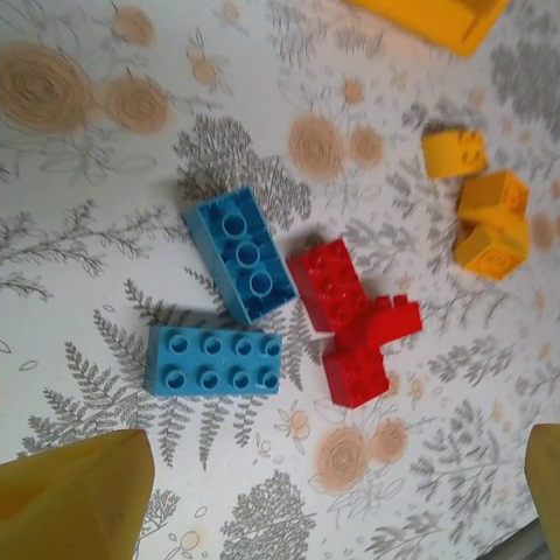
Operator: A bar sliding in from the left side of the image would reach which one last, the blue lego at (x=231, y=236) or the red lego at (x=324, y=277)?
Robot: The red lego.
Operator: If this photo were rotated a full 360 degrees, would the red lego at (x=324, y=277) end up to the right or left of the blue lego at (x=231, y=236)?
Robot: Right.
